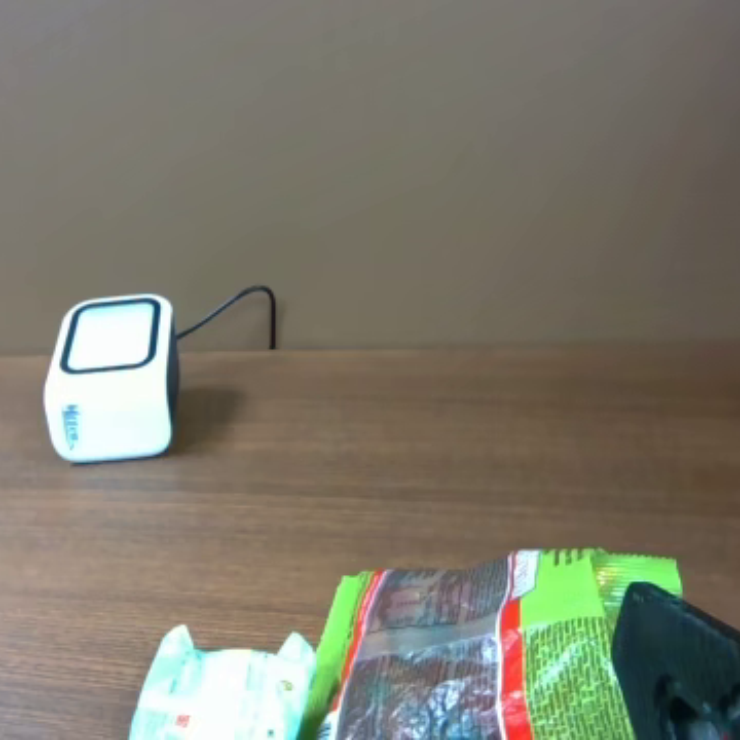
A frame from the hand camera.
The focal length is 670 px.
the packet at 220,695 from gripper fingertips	20 cm
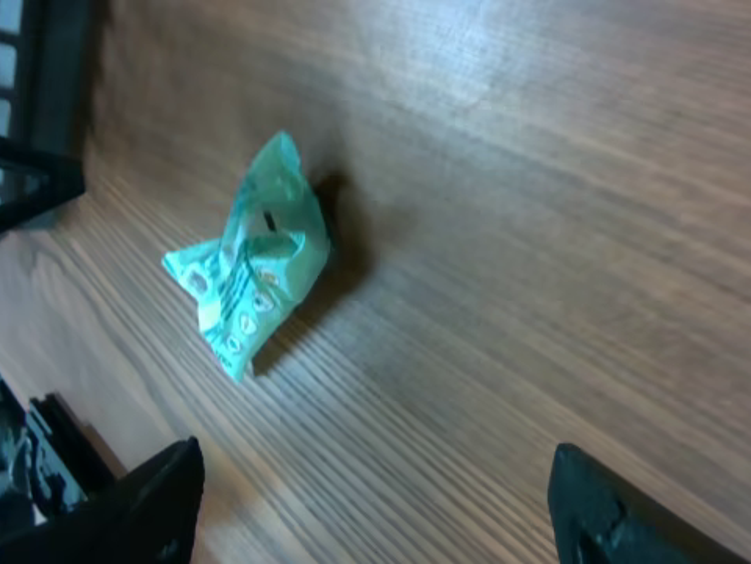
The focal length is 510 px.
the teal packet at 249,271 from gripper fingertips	15 cm
